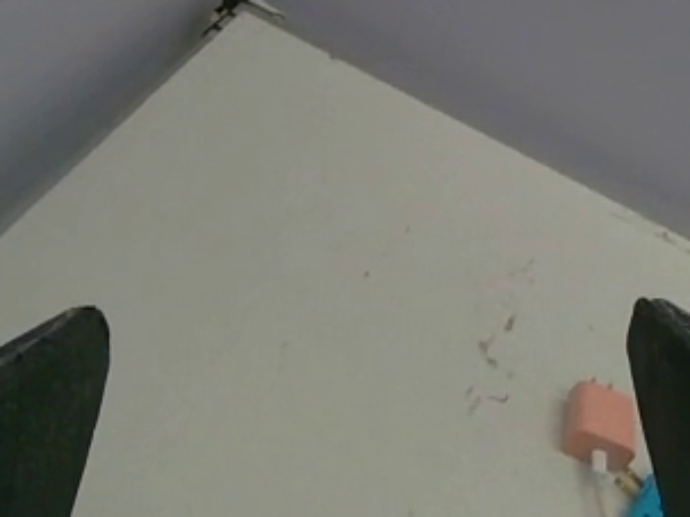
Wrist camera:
Operator: 40 inches: is the spot at x=7, y=263 farther than that from the camera?
A. No
B. Yes
Robot: A
Operator: Can you tell how far the spot at x=329, y=367 is from the camera?
A. 11.0 inches
B. 15.4 inches
C. 21.6 inches
Robot: C
Operator: Check: the spot at x=399, y=253 nearer than 10 inches to camera?
A. Yes
B. No
Robot: B
Operator: what depth is the spot at x=19, y=479 at
A. 4.7 inches
B. 3.0 inches
Robot: A
Operator: Which is farther out, the spot at x=89, y=372 or the spot at x=477, y=23?
A. the spot at x=89, y=372
B. the spot at x=477, y=23
Robot: B
Operator: Range to the spot at x=274, y=381?
A. 2.2 inches
B. 9.9 inches
C. 20.9 inches
D. 4.7 inches
Robot: C
